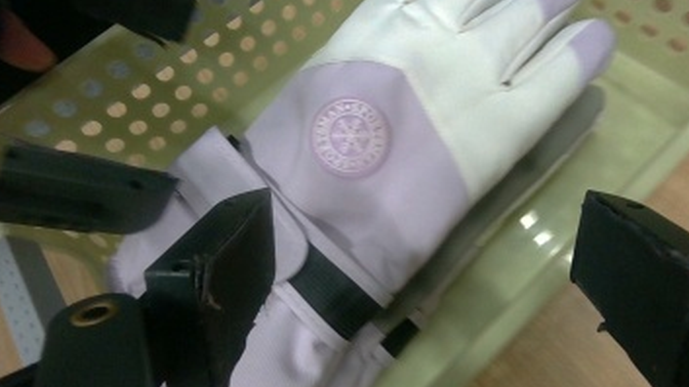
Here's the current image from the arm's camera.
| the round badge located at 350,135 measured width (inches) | 1 |
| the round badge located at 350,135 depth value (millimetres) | 158 |
